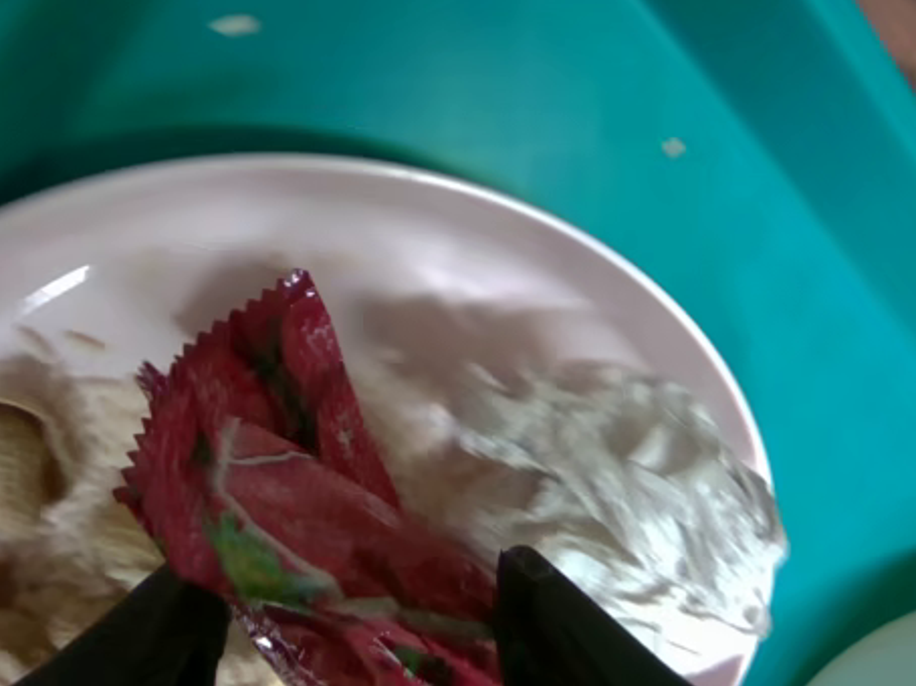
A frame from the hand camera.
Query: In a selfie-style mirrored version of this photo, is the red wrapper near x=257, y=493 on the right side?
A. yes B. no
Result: A.
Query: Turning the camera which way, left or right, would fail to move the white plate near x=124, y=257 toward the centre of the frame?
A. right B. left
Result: A.
